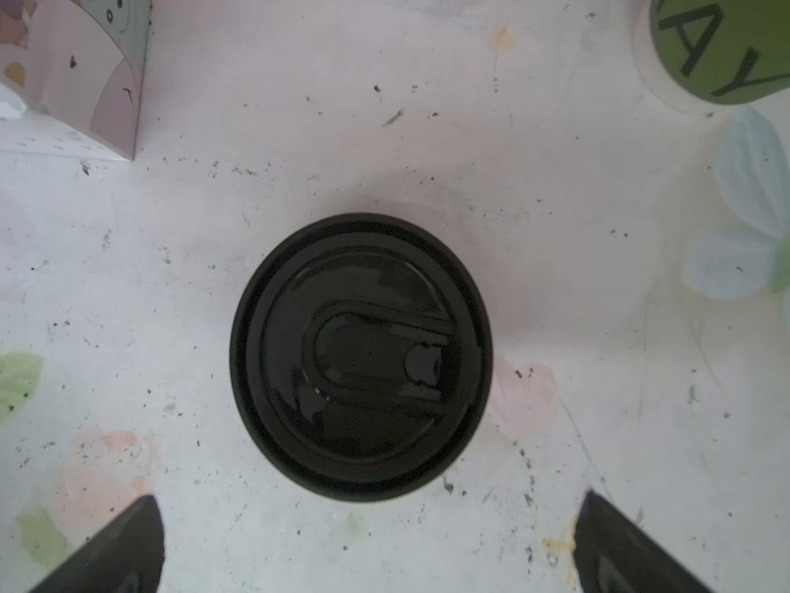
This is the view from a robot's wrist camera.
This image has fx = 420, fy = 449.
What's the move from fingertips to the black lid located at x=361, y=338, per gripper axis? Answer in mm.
1 left, 7 up and 56 forward
